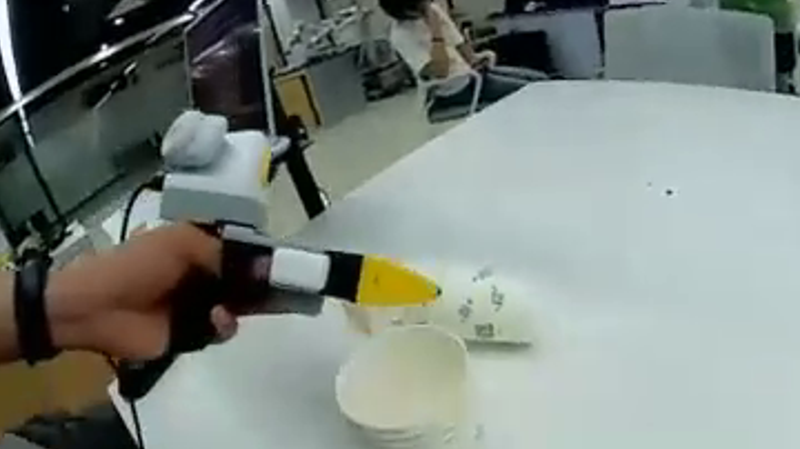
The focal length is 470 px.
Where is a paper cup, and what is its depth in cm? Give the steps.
Location: (401, 387)
Endpoints: (372, 446), (468, 370)
Size in pixels = sqrt((468 - 372)^2 + (446 - 370)^2) = 122 px
Real size: about 6.6 cm
Depth = focal length * real size / size in pixels = 470 * 6.6 / 122 = 25.4 cm
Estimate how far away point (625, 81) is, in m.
1.04
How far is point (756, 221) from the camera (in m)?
0.45
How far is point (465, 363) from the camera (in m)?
0.25
